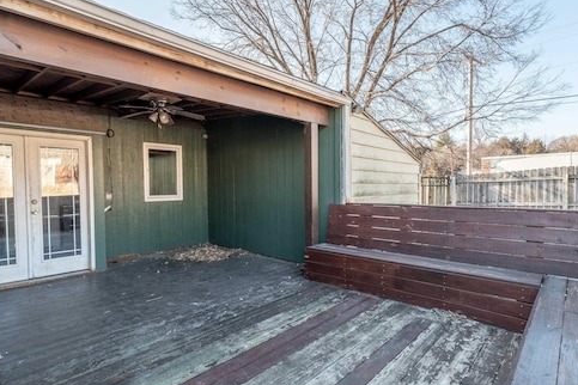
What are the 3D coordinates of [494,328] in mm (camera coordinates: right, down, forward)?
(1749, 1168, 3021)

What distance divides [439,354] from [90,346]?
2.63m

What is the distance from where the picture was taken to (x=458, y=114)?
9.67m

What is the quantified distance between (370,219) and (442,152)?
7.44m

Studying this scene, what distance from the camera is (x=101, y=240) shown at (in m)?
4.62

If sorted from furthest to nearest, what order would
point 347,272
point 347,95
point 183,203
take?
point 183,203 > point 347,95 > point 347,272

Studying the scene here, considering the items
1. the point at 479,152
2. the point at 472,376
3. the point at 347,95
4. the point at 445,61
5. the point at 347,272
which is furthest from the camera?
the point at 479,152

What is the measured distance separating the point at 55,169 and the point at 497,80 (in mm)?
10517

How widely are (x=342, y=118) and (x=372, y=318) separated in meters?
2.76

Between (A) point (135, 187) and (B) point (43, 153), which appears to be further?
(A) point (135, 187)

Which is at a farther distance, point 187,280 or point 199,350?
point 187,280

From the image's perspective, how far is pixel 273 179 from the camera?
552 cm

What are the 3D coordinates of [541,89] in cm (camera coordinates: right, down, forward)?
(661, -274, 941)

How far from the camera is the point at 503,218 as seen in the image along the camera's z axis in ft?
11.5

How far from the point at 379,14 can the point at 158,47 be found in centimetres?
865

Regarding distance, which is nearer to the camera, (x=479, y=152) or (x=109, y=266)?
(x=109, y=266)

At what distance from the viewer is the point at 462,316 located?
3.21 meters

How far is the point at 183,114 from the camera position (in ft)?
17.8

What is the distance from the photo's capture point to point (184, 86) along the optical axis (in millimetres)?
2969

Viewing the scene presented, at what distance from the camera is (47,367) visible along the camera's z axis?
2.13 m

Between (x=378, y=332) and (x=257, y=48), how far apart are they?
9.66 metres

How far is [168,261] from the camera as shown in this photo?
5.20 m

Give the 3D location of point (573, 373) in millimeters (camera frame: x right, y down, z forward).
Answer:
(1217, 782, 1548)
